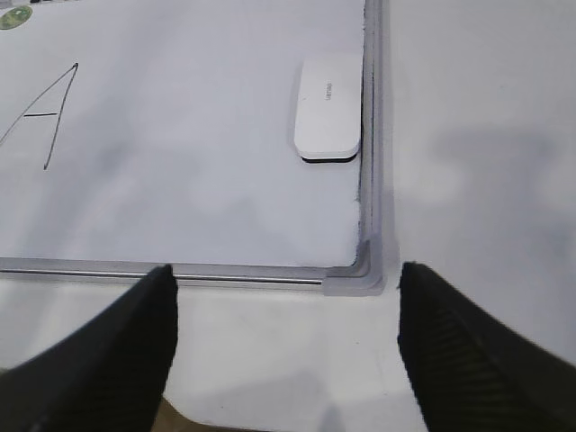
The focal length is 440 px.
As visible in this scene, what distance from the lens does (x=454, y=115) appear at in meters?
0.42

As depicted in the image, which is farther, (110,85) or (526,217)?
(110,85)

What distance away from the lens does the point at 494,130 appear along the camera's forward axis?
0.41m

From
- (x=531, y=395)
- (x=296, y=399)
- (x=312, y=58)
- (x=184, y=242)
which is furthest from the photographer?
(x=312, y=58)

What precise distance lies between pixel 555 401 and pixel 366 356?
10.70 inches

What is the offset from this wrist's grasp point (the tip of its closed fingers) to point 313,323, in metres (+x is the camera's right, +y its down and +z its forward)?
(0.019, 0.069, 0.216)

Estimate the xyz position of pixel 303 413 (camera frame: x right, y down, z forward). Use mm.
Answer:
(9, 148, 306)

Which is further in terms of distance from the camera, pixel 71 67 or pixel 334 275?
pixel 71 67

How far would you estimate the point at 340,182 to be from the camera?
39.7 centimetres

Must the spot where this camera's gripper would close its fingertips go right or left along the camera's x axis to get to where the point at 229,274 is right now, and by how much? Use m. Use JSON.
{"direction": "left", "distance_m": 0.049}

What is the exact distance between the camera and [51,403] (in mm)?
64

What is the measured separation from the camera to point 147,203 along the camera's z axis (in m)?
0.42

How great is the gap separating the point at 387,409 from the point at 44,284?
1.000 feet

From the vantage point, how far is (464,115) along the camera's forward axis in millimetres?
420

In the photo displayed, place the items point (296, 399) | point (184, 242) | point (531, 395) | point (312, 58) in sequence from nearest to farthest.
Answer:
point (531, 395)
point (296, 399)
point (184, 242)
point (312, 58)

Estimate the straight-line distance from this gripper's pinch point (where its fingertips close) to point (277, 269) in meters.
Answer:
0.24

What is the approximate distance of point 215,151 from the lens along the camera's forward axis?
1.447 feet

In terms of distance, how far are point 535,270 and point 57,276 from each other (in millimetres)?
394

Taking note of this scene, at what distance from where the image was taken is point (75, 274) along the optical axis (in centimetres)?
38.8

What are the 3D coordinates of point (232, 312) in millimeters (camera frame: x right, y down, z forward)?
(-46, 90, 351)

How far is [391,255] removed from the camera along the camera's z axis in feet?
1.17

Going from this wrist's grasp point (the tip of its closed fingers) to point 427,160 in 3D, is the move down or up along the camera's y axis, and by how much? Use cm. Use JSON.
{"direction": "up", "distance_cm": 6.0}

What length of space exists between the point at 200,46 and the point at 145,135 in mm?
140

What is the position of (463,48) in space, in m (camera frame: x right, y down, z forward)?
(0.182, -0.158, 0.466)

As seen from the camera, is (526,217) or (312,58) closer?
(526,217)

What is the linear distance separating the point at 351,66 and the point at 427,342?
39.0cm

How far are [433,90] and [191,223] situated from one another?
26.9 cm
